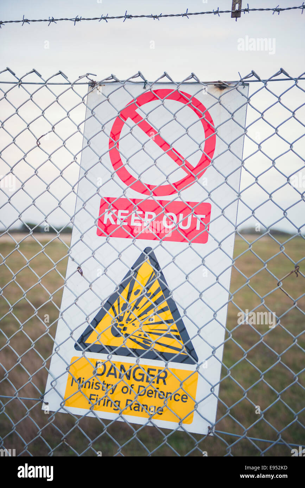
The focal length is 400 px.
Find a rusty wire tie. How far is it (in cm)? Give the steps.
Position in the image: (286, 276)
Opposite edges: (281, 289), (297, 265)
Apparent size = √((297 − 281)² + (289 − 265)²) = 29 px
Real size ≈ 6.6 cm
Distance from the camera = focal length × real size ÷ apparent size = 400 × 6.6 ÷ 29 = 91.0 cm
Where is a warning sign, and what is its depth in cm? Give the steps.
Position in the image: (151, 256)
Opposite edges: (129, 421), (173, 85)
Apparent size = √((173 − 129)² + (421 − 85)²) = 339 px
Real size ≈ 87.6 cm
Distance from the camera = focal length × real size ÷ apparent size = 400 × 87.6 ÷ 339 = 103.4 cm
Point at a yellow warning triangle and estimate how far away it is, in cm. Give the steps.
Position in the image: (140, 318)
Opposite edges: (130, 356), (151, 248)
Apparent size = √((151 − 130)² + (356 − 248)²) = 110 px
Real size ≈ 28.2 cm
Distance from the camera = focal length × real size ÷ apparent size = 400 × 28.2 ÷ 110 = 102.5 cm
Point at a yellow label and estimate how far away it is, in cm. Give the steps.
Position in the image: (132, 389)
Opposite edges: (67, 381), (194, 397)
Apparent size = √((194 − 67)² + (397 − 381)²) = 128 px
Real size ≈ 32.4 cm
Distance from the camera = focal length × real size ÷ apparent size = 400 × 32.4 ÷ 128 = 101.2 cm
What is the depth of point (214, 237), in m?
0.966
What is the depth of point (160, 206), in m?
1.033
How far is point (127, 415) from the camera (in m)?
1.005
